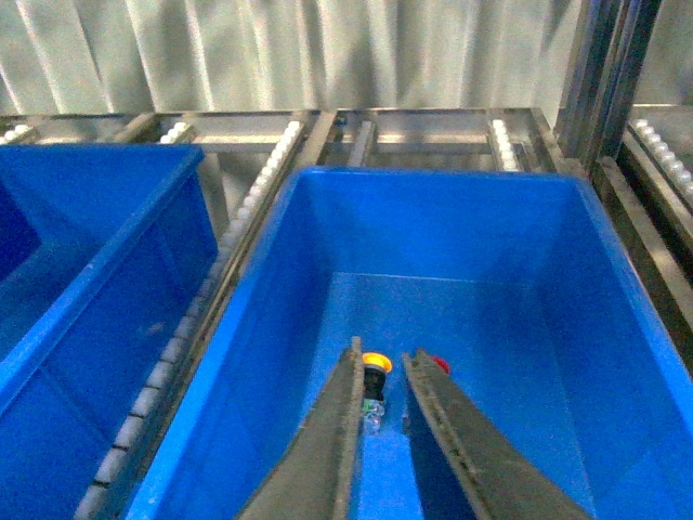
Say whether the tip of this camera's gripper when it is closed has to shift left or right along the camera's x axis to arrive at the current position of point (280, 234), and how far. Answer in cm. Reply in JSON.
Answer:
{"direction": "left", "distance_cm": 8.0}

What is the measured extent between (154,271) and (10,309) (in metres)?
0.278

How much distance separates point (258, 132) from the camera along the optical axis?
3.315 feet

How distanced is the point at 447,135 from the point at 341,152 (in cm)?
24.5

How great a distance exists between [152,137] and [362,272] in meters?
0.698

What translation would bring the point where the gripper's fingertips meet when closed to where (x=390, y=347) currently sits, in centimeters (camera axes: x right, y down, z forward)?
(4.5, 7.8, 43.0)

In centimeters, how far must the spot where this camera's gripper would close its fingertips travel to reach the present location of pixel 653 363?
30.5

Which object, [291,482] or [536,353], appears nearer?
[291,482]

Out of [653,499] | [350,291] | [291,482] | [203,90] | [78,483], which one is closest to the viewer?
[291,482]

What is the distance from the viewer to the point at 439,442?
0.071 m

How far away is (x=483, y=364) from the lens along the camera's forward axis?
0.506 meters

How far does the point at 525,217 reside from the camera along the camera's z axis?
54.3 cm

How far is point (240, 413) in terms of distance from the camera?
35.5cm

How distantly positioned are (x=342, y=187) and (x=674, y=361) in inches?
15.59

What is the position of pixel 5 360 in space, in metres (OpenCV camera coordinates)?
(-0.265, 0.074, 0.332)

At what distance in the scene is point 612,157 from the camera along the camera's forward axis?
85.7 cm

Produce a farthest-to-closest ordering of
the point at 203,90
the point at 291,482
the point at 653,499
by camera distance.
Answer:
the point at 203,90
the point at 653,499
the point at 291,482

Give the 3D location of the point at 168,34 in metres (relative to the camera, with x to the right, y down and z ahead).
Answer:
(-0.420, -0.543, 1.004)

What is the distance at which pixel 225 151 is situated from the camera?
1019 mm

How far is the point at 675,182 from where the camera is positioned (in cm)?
75.3

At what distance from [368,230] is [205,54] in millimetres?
715

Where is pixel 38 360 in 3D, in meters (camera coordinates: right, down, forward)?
(-0.249, 0.077, 0.345)

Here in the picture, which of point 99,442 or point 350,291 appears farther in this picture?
point 350,291

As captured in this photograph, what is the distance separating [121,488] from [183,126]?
2.716ft

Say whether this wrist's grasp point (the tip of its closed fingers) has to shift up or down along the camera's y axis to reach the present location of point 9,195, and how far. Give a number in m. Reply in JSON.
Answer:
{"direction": "up", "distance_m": 0.137}

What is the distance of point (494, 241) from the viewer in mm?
571

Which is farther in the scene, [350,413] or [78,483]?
[78,483]
